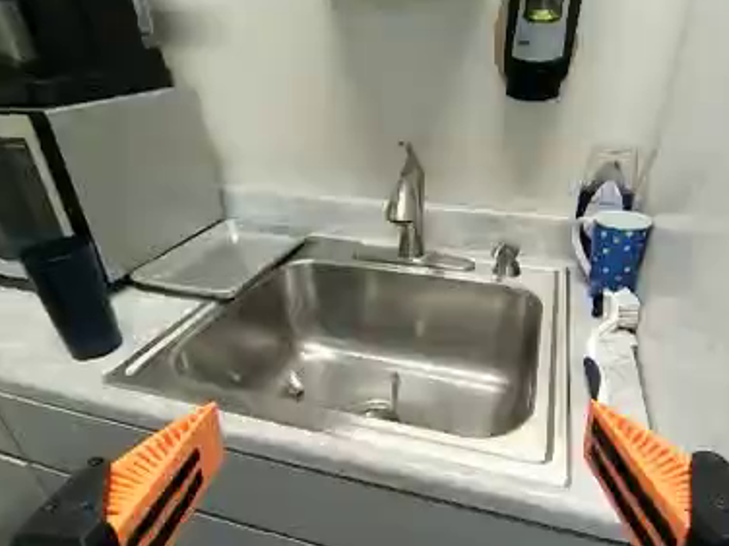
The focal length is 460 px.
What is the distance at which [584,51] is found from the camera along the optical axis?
29.96 inches

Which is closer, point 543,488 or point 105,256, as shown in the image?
point 543,488

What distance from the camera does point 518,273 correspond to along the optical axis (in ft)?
2.773

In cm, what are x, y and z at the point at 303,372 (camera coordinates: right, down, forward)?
(-12.2, 20.5, 93.7)

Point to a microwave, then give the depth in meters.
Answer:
[12, 182], 0.753 meters

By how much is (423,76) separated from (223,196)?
53.2 cm

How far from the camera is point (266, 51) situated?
95.9 cm

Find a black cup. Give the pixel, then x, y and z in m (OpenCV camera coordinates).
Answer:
[72, 299], at (-0.386, 0.037, 0.641)

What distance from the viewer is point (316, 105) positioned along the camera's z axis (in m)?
0.970

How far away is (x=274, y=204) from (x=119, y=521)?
993mm

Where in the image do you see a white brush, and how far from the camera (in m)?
(615, 337), 0.644 m

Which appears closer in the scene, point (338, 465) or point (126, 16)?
point (338, 465)

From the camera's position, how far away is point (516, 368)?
819 mm

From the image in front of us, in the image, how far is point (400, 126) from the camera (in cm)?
92.7

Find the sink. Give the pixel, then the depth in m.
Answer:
(382, 345), 0.946 m

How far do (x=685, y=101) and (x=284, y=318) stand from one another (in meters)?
0.773

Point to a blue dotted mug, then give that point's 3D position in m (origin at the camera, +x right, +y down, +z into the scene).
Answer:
[615,246], at (0.394, -0.041, 0.694)

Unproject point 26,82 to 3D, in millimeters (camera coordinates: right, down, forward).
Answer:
(-514, -289, 762)

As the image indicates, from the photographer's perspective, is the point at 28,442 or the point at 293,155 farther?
the point at 293,155

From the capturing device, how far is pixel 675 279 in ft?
1.685

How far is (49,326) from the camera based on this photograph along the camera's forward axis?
78.6 centimetres

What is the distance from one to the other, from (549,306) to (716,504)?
0.683m

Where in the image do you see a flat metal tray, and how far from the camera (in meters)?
[220,258], 0.973 meters
